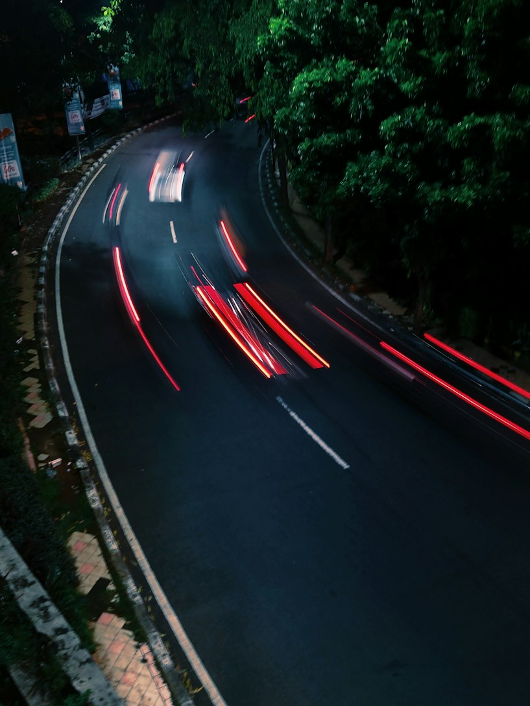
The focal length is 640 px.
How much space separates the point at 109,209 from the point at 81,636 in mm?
21040

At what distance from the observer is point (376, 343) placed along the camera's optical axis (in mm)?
17169

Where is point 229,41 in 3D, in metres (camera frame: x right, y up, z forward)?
(-1.12, 9.83, 20.23)

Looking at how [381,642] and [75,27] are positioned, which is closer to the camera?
[381,642]

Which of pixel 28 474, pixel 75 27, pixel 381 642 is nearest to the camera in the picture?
pixel 381 642

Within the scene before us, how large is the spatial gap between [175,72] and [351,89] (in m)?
10.6

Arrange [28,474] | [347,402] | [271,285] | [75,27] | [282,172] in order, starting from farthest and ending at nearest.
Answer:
[75,27] > [282,172] > [271,285] > [347,402] > [28,474]

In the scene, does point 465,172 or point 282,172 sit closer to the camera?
point 465,172

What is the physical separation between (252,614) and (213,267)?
14.1 m

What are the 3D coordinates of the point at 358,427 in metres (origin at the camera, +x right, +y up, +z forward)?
(2.00, -1.60, 13.71)

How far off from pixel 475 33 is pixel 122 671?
12505 mm

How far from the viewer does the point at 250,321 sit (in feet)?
60.0

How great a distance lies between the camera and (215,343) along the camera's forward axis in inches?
681

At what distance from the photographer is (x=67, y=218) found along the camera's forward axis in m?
26.0

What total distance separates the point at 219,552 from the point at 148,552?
1.20 meters

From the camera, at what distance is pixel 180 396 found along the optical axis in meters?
15.0

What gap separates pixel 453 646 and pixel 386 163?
31.8 feet

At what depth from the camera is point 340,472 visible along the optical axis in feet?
40.7

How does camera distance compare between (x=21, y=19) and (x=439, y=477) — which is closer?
(x=439, y=477)

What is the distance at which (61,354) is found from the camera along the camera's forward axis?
54.8 ft

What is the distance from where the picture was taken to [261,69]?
65.9 ft

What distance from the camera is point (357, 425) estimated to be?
1377 cm

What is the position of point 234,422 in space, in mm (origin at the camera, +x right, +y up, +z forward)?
(-662, -1514, 14056)
